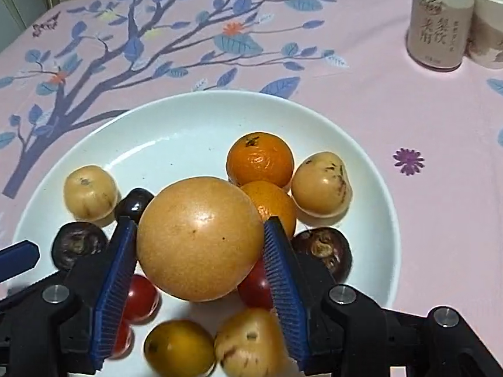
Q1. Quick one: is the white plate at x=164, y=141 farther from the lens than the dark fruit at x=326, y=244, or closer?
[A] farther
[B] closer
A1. [A]

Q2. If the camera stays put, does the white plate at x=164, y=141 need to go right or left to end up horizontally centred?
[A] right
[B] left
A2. [A]

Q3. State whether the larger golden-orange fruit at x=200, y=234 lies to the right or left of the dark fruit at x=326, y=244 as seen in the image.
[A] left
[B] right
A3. [A]

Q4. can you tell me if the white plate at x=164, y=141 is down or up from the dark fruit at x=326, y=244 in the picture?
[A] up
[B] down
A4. [A]

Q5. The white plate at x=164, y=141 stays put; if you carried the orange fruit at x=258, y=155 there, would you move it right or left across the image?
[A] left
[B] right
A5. [A]

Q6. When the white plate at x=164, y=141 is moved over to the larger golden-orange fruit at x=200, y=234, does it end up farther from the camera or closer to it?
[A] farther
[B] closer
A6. [B]

